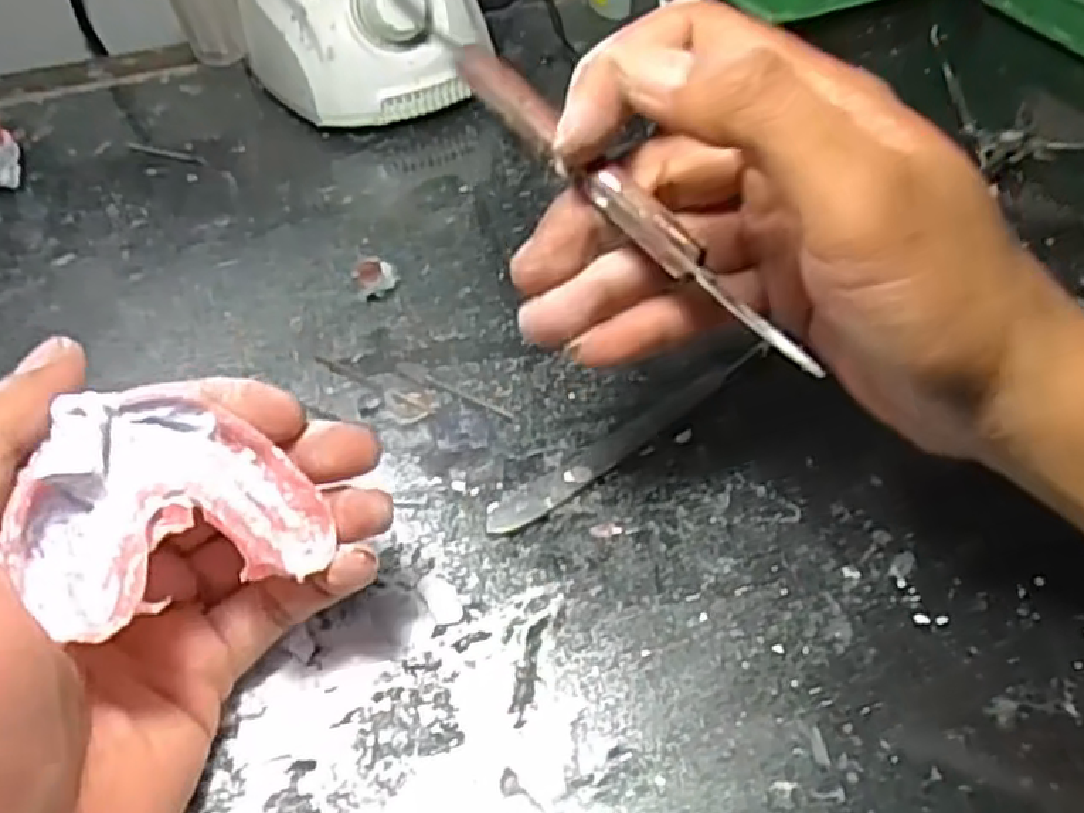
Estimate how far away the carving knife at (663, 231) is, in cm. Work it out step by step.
Edge pixels: (458, 47), (817, 377)
True span across the line of sight ~ 12.6 cm
Span in pixels = sqrt((817 - 458)**2 + (377 - 47)**2) = 488 px
Focal length ~ 910 px
Depth = focal length * true span / span in pixels = 910 * 12.6 / 488 = 23.5 cm
